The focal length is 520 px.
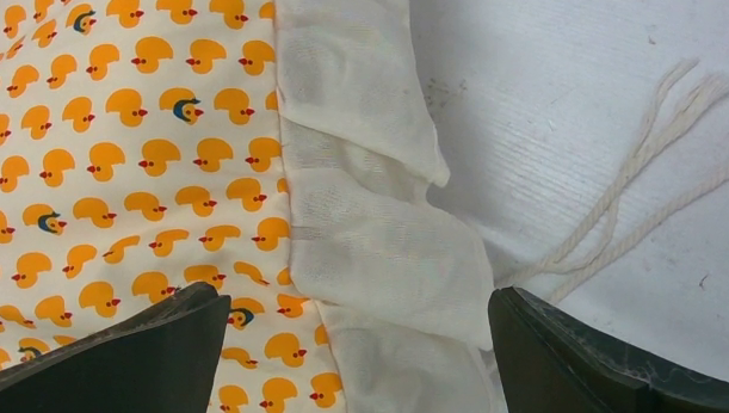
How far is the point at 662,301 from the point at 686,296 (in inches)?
0.48

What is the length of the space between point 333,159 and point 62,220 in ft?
0.387

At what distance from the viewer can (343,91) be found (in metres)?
0.227

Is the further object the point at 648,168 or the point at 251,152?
the point at 648,168

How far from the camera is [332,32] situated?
23.2 cm

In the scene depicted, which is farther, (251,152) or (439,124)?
(439,124)

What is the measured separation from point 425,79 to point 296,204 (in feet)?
0.562

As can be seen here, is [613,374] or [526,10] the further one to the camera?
[526,10]

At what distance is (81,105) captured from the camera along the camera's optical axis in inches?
8.69

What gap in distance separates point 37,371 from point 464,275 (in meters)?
0.163

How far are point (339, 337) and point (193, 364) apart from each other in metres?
0.098

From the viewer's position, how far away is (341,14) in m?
0.231

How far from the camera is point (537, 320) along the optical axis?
0.110 meters

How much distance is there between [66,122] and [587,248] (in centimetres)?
27.7

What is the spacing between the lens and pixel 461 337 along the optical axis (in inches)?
8.36

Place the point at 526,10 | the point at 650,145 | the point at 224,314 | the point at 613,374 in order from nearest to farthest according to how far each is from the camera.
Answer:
the point at 613,374, the point at 224,314, the point at 650,145, the point at 526,10

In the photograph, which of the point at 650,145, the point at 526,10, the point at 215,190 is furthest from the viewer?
the point at 526,10

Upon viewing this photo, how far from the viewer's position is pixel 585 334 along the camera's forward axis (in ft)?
0.328

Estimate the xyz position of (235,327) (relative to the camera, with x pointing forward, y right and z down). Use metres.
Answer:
(0.215, -0.054, 0.051)

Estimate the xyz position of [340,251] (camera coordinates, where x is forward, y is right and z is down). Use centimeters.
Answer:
(21.6, -1.0, 1.9)

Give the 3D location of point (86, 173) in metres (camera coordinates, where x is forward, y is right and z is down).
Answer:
(0.216, -0.116, -0.014)

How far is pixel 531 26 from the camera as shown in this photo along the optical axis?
325 mm

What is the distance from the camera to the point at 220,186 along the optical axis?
0.223 m
